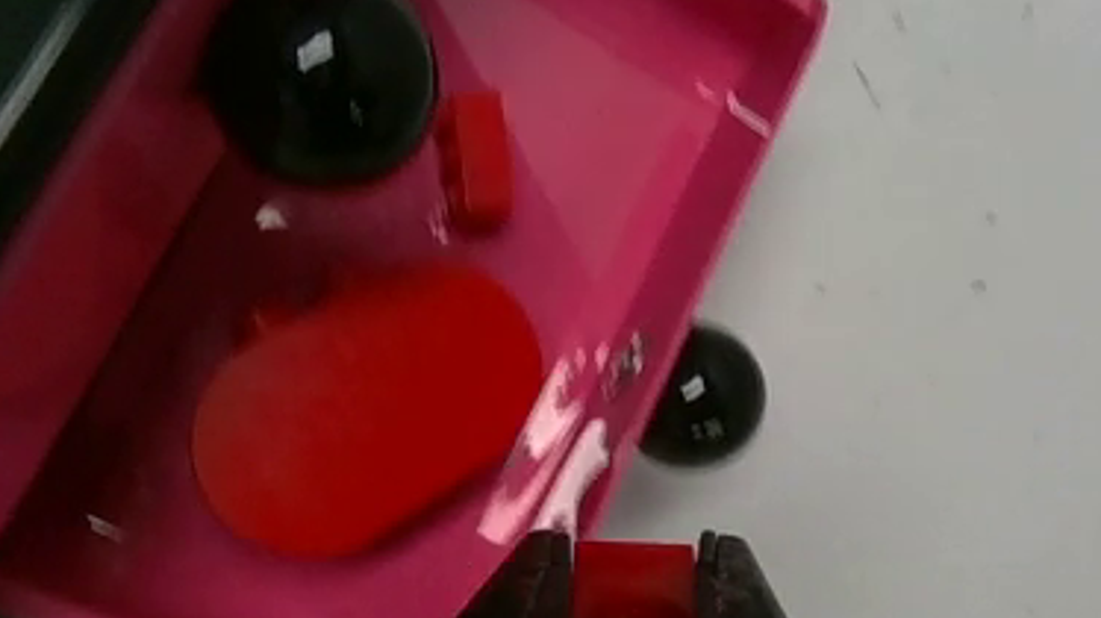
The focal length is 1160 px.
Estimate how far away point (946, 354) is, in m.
0.345
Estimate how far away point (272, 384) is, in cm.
19.4
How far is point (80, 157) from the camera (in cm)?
12.0
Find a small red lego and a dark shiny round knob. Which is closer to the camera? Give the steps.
Small red lego: at (472, 128), depth ≈ 22.5 cm
Dark shiny round knob: at (322, 54), depth ≈ 14.5 cm
Compare the depths: 14.5 < 22.5
Closer: dark shiny round knob
